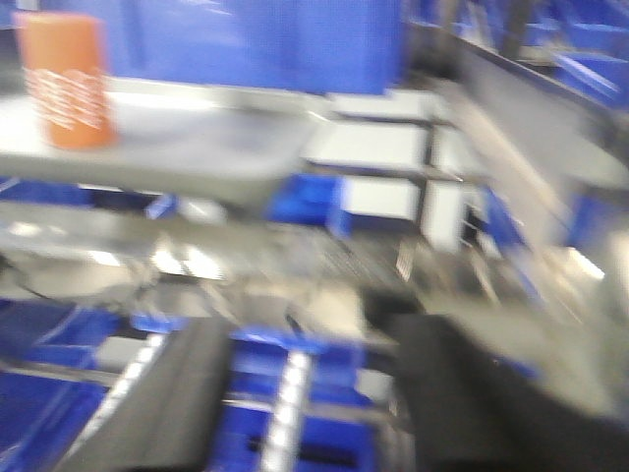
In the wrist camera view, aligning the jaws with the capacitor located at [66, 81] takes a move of 0.16 m to the left and 0.04 m up.
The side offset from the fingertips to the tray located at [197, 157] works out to 0.08 m to the left.
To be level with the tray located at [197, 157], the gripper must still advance 0.22 m.
